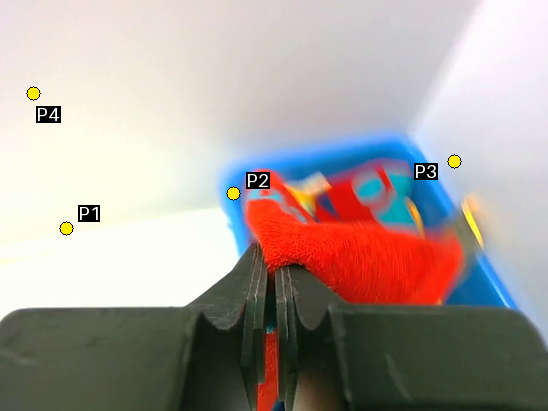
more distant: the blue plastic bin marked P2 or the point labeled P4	The blue plastic bin marked P2.
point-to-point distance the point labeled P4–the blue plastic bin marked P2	25 cm.
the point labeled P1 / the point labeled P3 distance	60 cm.
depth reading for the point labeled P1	53 cm.
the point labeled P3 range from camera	47 cm.
